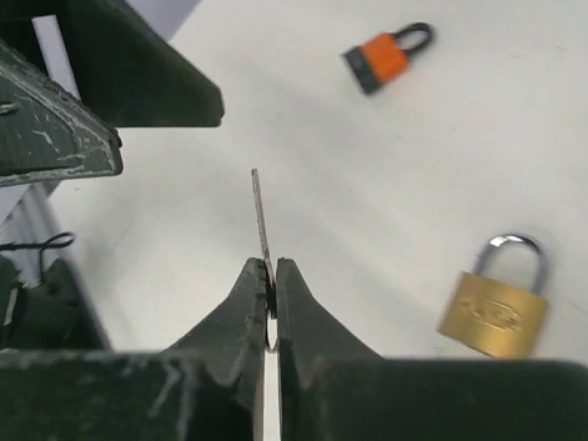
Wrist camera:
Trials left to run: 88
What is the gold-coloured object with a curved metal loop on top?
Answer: It is a padlock.
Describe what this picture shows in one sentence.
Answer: A dark gripper holds a thin, pointed strip above a white surface where a brass padlock and an orange and black padlock lie, with more dark mechanical parts at the left.
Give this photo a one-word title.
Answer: Padlocks
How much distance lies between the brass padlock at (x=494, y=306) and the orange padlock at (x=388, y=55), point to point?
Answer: 21.6 cm
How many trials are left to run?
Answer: There are 88 trials left to run.
